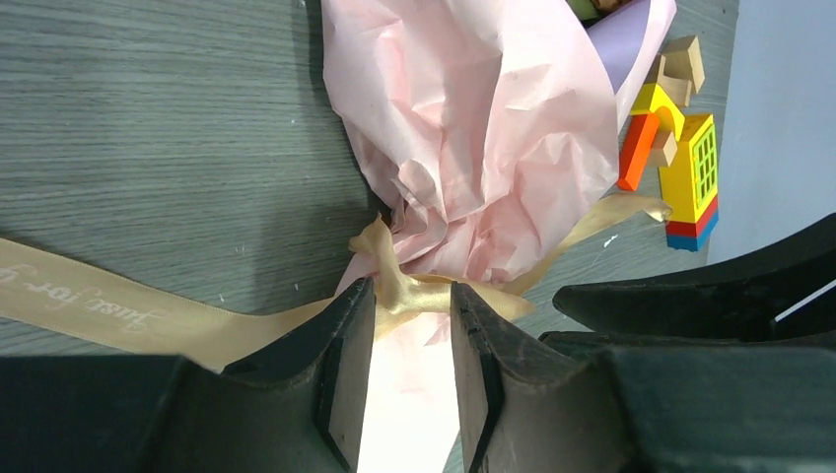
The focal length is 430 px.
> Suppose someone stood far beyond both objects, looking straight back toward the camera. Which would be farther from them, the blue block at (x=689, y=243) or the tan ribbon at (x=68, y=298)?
the tan ribbon
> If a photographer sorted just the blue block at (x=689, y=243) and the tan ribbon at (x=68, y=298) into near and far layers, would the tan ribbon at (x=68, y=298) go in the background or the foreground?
the foreground
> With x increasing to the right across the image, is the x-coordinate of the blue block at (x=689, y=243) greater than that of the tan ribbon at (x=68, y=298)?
yes
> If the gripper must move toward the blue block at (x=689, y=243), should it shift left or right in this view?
right
